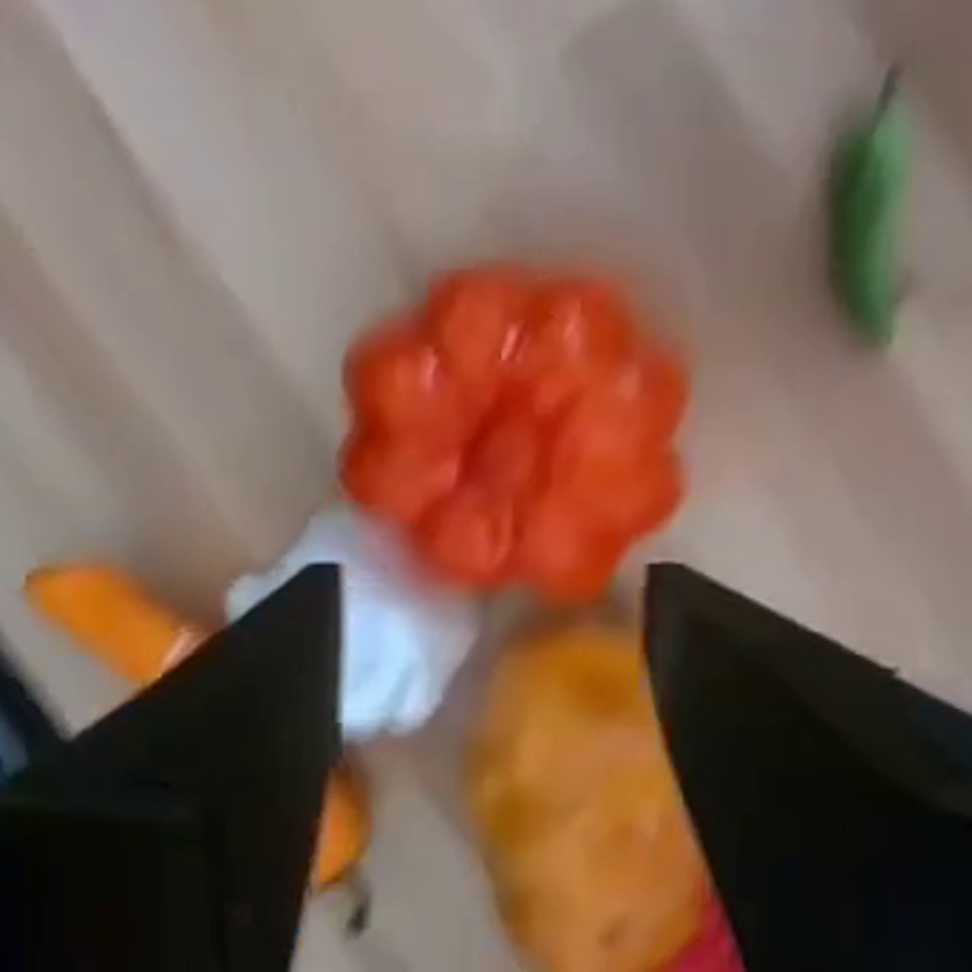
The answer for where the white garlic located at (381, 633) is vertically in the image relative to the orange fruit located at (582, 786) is up.
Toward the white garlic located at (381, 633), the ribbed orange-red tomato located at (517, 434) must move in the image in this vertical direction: down.
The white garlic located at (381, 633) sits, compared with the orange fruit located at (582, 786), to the left in the photo.
